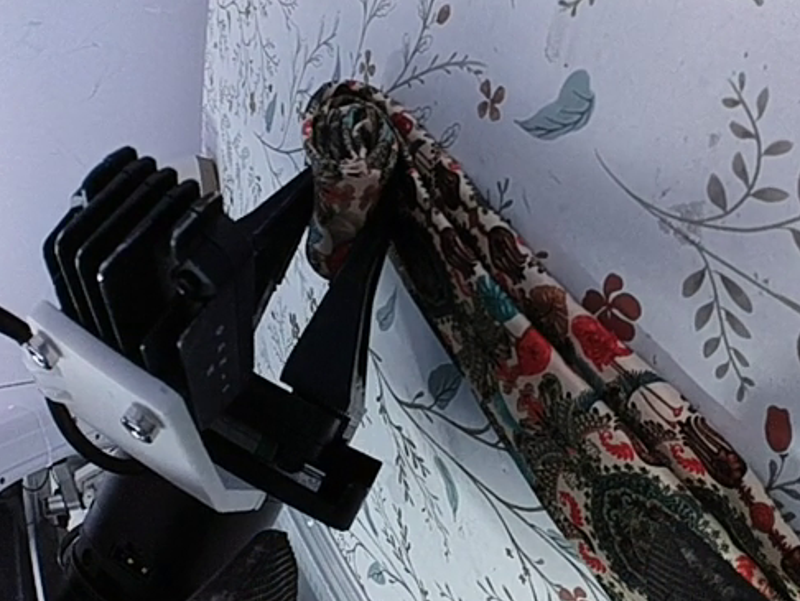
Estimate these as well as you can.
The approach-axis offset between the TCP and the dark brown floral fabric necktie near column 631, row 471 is 2.2 cm.
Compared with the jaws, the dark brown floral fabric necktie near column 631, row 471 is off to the right.
